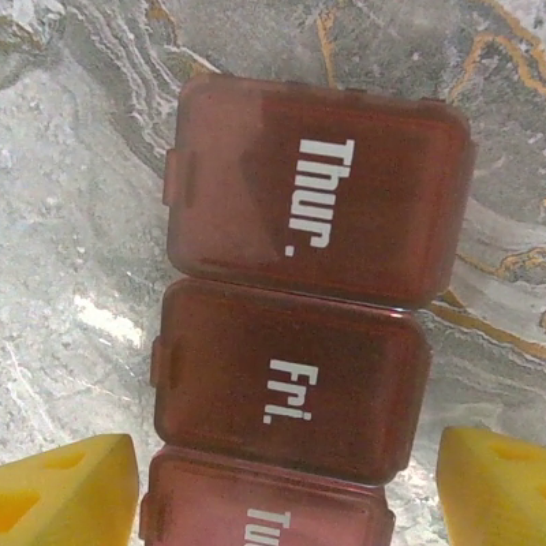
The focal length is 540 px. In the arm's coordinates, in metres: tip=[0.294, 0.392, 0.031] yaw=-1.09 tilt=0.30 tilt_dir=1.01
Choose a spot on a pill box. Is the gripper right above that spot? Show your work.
Pill box: at (309, 384)
Going straight down, the gripper lands at: (287, 456)
Offset right in the picture ≈ 0.005 m
Offset up in the picture ≈ 0.019 m
Picture right, in the arm's axes = (cos(yaw), sin(yaw)) = (cos(-1.09), sin(-1.09)) = (0.462, -0.887)
Picture up, in the arm's axes = (-sin(yaw), cos(yaw)) = (0.887, 0.462)
Move = offset right · picture right + offset up · picture up = 0.005 · (0.462, -0.887) + 0.019 · (0.887, 0.462) = (0.019, 0.004) m
Target = tip + move = (0.294, 0.392) + (0.019, 0.004) = (0.313, 0.396) m
Length of the move = √(0.019² + 0.004²) = 0.019 m
Lined up (within 0.02 m)? 0.019 < 0.02, so yes
